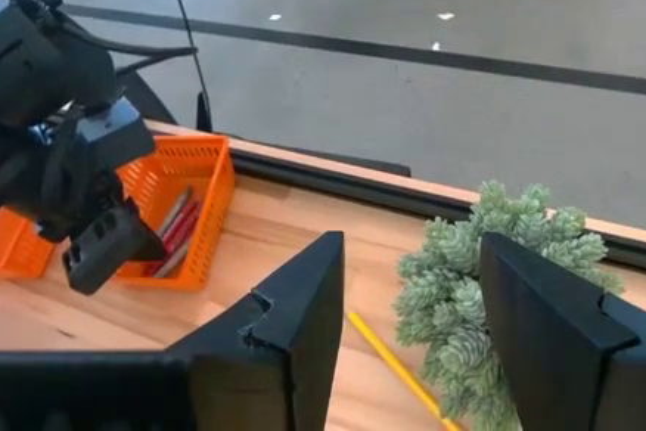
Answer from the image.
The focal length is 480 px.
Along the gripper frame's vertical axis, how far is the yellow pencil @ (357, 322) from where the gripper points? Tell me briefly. Move 207mm down.
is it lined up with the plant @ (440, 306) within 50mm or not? no
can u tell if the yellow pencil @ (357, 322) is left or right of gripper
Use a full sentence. To grasp the yellow pencil @ (357, 322), the jaws have to slide left.
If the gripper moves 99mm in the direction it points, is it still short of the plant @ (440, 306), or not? yes
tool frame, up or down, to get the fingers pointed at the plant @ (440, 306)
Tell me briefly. It's down in the gripper's frame.
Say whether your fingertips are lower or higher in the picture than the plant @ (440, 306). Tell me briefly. The fingertips are higher in the picture.
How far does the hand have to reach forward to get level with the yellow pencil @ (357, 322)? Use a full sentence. Along the gripper's pointing direction, the yellow pencil @ (357, 322) lies ahead of the fingertips by 235mm.
